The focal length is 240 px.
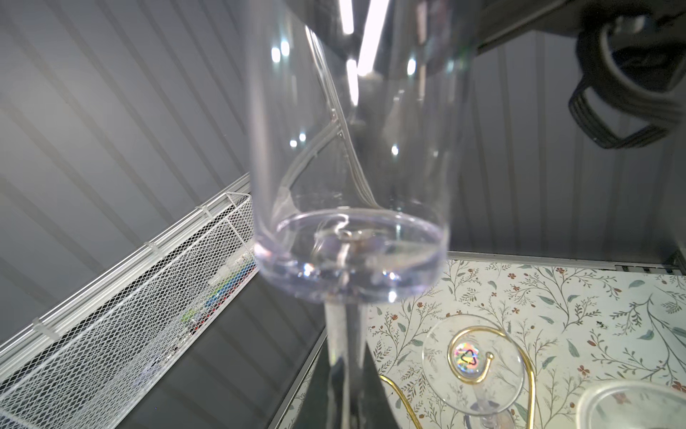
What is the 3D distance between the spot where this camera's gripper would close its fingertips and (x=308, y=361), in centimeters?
67.1

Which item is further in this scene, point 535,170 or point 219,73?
point 535,170

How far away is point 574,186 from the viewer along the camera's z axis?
0.521 metres

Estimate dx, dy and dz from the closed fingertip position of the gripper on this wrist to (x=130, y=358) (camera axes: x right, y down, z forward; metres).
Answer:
(-0.278, 0.124, 0.219)

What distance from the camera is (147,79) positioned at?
1.340 ft

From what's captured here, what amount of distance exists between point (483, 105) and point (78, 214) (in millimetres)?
740

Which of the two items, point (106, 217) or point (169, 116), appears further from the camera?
point (169, 116)

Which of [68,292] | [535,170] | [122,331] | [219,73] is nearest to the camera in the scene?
[122,331]

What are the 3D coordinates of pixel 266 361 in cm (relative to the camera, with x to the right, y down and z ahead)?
(-18.7, 33.2, 58.0)

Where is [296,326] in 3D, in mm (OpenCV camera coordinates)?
(-129, 284, 653)

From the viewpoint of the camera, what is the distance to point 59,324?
0.314 metres

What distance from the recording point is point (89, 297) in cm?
33.6

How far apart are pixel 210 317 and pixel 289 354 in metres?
0.347

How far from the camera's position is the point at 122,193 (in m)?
0.381

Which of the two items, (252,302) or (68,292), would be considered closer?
(68,292)

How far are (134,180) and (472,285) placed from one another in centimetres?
74.7

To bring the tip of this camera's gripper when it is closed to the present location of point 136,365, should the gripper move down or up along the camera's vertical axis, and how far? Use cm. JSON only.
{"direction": "down", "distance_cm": 13.4}

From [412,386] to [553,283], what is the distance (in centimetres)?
38.4

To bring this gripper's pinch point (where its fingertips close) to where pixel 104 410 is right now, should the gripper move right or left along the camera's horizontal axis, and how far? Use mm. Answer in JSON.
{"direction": "left", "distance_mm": 275}

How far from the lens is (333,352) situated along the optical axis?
7.7 centimetres

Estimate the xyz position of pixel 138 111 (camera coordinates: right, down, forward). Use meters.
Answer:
(-0.339, -0.160, 0.398)

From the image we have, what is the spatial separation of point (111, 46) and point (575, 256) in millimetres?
1039

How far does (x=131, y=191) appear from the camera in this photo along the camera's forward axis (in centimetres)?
39.0

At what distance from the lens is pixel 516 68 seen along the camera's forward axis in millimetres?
458

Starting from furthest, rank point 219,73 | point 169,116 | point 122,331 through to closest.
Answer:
point 219,73, point 169,116, point 122,331

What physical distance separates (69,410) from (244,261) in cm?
24.4

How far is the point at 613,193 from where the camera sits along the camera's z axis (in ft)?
1.629
